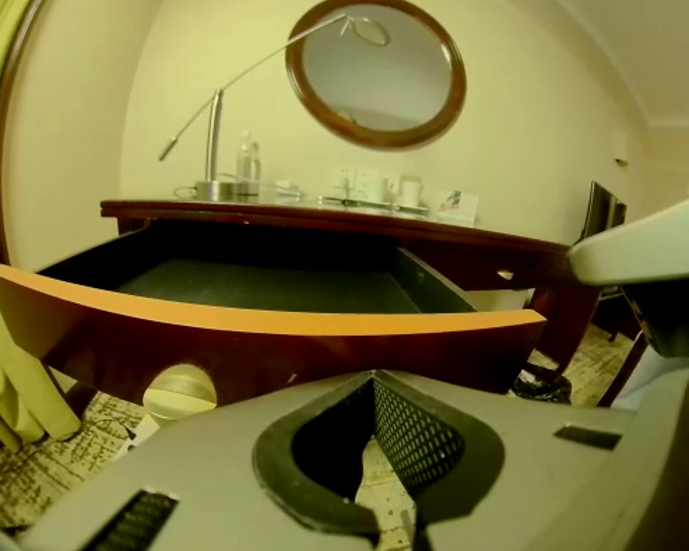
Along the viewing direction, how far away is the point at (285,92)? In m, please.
0.659 meters

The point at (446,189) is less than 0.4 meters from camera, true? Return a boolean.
false

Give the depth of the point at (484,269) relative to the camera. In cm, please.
38.7 centimeters

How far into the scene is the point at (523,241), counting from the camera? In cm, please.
36.1 centimeters

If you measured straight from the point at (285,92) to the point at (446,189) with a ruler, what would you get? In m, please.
0.795 meters

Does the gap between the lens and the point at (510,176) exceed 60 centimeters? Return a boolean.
true

